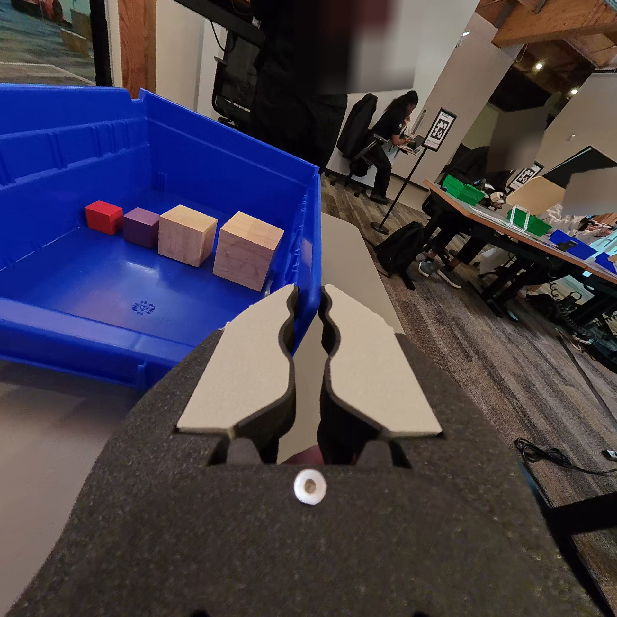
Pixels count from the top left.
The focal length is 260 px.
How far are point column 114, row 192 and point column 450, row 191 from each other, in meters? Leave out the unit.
2.357
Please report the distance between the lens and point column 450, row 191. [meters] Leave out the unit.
2.045
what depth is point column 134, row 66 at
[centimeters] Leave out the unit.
191.6
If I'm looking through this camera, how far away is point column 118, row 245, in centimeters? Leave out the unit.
23.9
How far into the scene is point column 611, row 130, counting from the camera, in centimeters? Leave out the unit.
436.4
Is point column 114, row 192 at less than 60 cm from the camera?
yes
